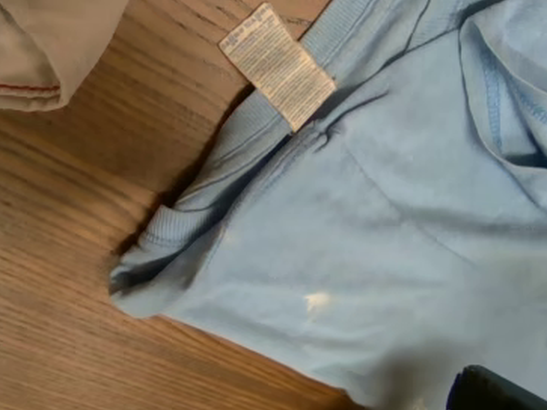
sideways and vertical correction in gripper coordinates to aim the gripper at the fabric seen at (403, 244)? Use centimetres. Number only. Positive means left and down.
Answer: [-9.4, 5.5]
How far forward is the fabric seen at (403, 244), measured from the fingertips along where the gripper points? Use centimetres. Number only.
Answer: 14.8
